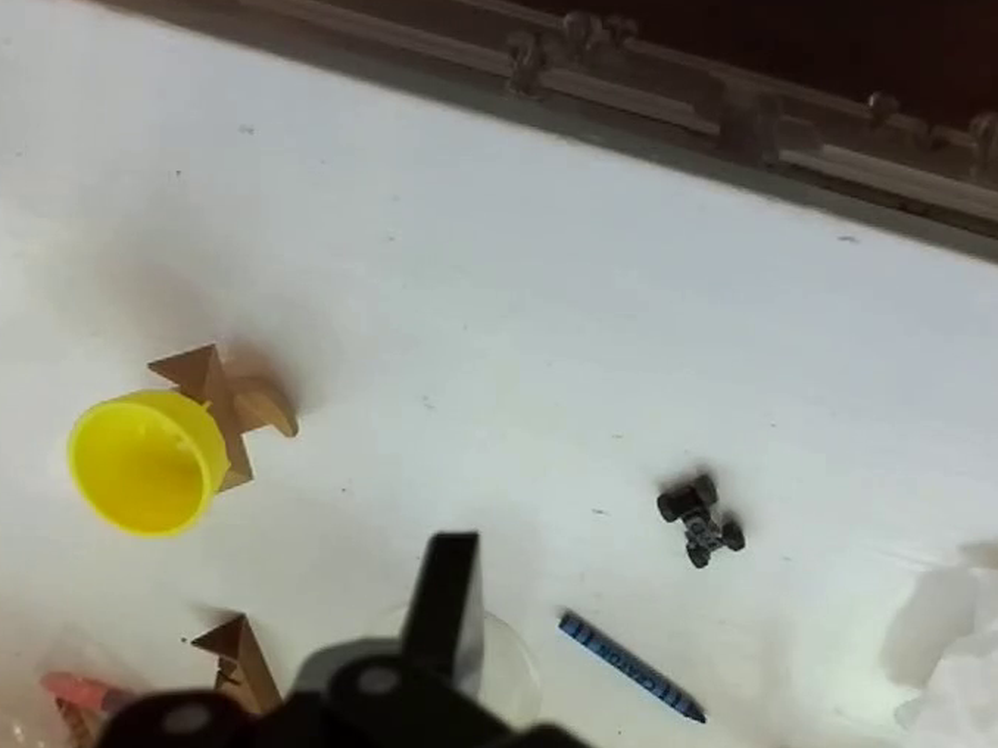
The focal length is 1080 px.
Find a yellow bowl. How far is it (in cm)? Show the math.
Position in the image: (144, 438)
Edges: (69, 463), (225, 463)
Apparent span = 225 − 69 = 156 px
Physical span ≈ 6.3 cm
Depth = focal length × physical span / apparent span = 1080 × 6.3 / 156 = 43.6 cm
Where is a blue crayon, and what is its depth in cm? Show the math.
Position in the image: (583, 633)
Edges: (561, 617), (705, 718)
Apparent span = √((705 − 561)² + (718 − 617)²) = 176 px
Physical span ≈ 8.5 cm
Depth = focal length × physical span / apparent span = 1080 × 8.5 / 176 = 52.2 cm
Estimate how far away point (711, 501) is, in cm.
46.9
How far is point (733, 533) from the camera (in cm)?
47.4
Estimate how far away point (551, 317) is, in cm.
45.8
